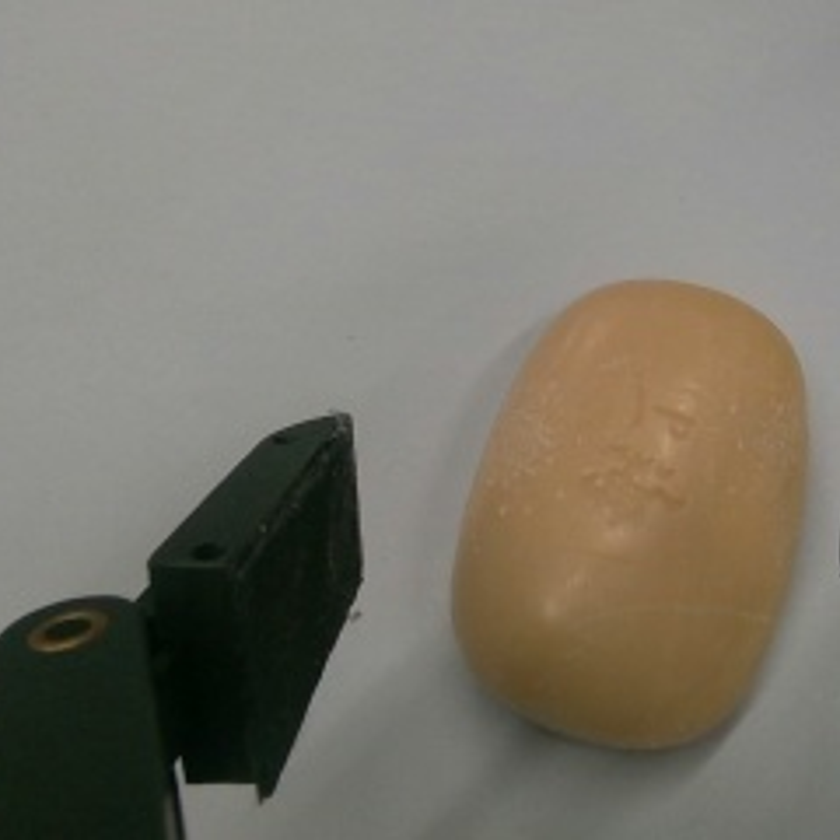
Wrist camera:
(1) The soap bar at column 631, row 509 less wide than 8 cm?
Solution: yes
